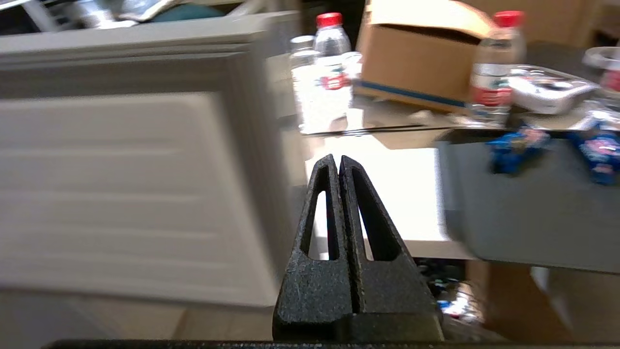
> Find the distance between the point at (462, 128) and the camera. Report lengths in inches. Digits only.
25.9
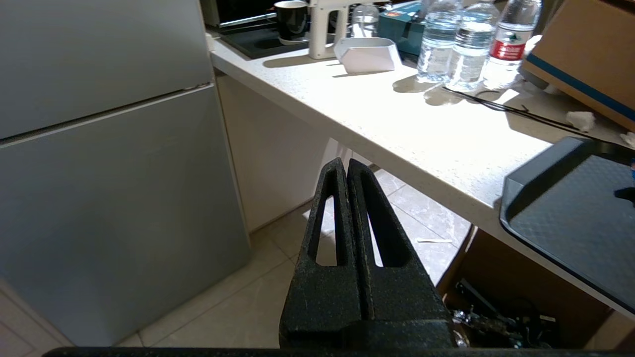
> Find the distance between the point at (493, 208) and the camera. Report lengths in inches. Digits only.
15.7
